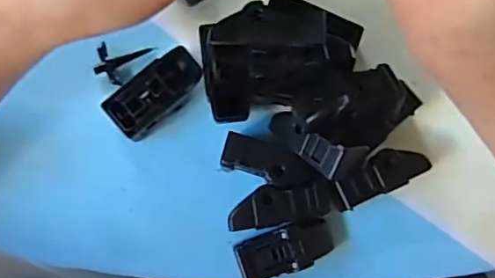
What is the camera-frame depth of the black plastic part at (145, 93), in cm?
27.5
